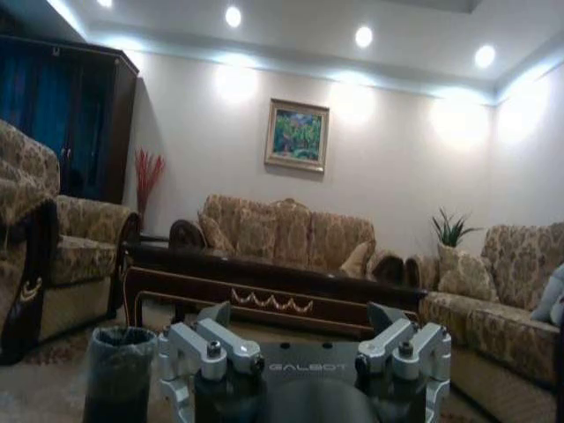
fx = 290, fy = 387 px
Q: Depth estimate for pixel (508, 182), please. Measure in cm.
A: 332.5 cm
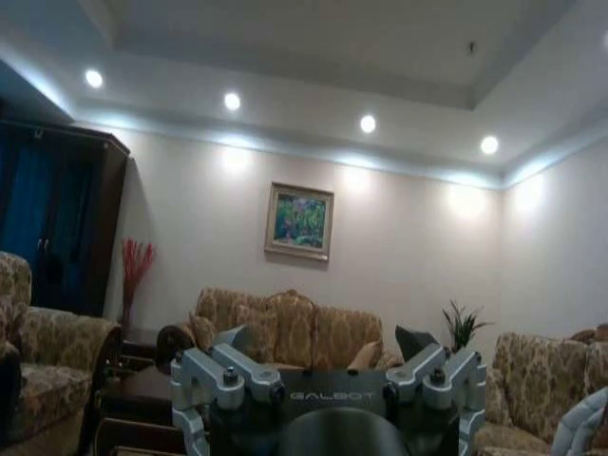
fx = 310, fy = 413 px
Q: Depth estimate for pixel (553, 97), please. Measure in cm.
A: 271.5 cm
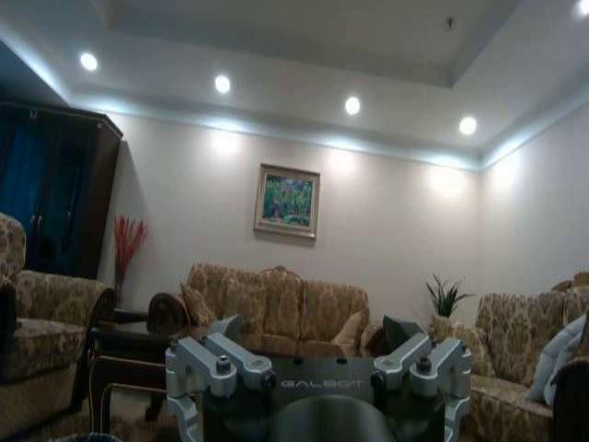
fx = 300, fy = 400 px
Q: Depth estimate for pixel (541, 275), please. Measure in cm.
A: 283.4 cm
